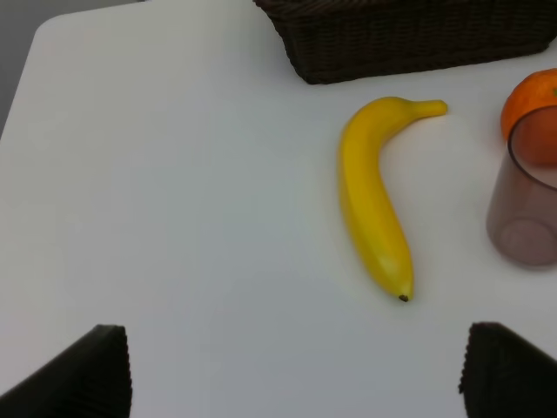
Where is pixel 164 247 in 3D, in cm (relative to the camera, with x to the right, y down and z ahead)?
(-9.2, 3.4, 43.1)

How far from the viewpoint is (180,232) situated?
17.24 inches

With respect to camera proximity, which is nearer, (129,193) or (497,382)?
(497,382)

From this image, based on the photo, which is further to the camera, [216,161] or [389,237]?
[216,161]

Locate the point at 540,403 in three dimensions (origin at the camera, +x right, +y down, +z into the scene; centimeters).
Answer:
(4.2, 3.1, 8.5)

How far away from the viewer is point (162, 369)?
0.37 m

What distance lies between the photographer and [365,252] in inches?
15.09

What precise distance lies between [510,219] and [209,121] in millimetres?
286

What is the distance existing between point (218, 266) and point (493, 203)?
0.682 feet

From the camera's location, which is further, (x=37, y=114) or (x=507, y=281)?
(x=37, y=114)

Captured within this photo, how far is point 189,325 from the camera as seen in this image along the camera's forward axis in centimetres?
38.9

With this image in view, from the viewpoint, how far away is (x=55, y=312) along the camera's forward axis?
0.41 meters

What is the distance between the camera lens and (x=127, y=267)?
42.4 cm

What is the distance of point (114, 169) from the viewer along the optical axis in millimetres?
488

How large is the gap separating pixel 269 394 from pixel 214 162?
0.21m

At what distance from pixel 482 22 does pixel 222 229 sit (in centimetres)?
28.4

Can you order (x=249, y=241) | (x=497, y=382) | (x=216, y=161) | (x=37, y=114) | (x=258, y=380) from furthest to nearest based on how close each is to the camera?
(x=37, y=114), (x=216, y=161), (x=249, y=241), (x=258, y=380), (x=497, y=382)

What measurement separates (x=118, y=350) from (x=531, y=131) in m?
0.31

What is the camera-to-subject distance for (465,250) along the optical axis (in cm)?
39.8

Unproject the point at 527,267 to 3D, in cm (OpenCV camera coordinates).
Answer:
(17.8, 4.4, 38.3)

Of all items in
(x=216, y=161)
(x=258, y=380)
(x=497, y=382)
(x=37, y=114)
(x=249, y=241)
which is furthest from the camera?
(x=37, y=114)

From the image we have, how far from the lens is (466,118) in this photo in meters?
0.47

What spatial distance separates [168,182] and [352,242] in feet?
0.57
